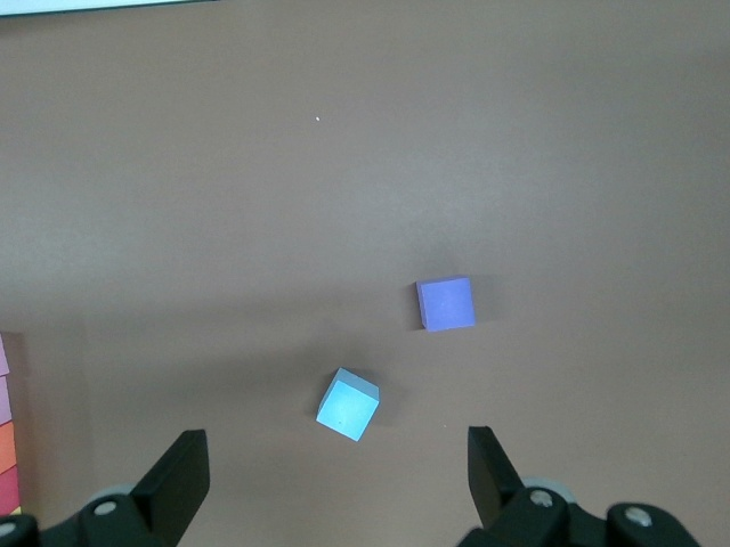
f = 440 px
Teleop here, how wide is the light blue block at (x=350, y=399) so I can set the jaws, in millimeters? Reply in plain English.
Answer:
From the image, the width of the light blue block at (x=350, y=399) is estimated at 63 mm.
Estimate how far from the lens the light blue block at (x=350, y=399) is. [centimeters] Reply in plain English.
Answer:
The range from the camera to the light blue block at (x=350, y=399) is 55 cm.
